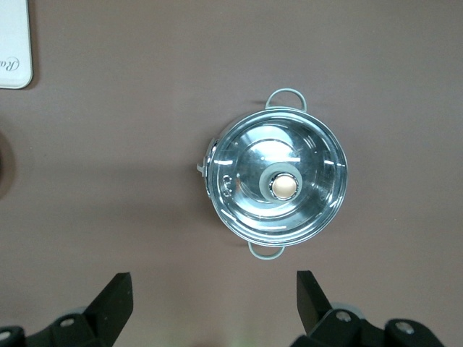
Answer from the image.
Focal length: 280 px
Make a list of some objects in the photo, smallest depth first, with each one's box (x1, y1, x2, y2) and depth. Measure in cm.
- white plastic object: [271, 174, 297, 200], 43.1 cm
- glass lid pot: [198, 88, 347, 260], 43.4 cm

